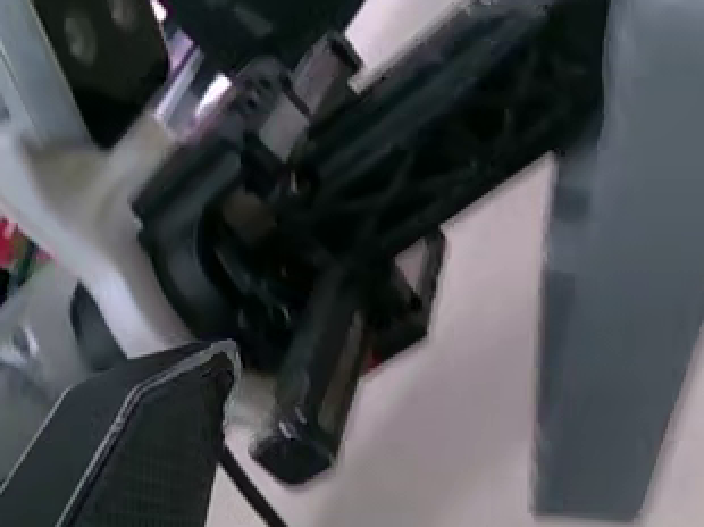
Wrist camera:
Taking depth into account, pixel (35, 475) and pixel (116, 53) are 134 millimetres apart.
For pixel (116, 53) versus pixel (35, 475), closer to the camera is pixel (35, 475).
Of pixel (521, 110) and pixel (344, 307), the more remote from the camera is pixel (344, 307).
Pixel (344, 307) and pixel (257, 176) sit about 31 millimetres from each other.
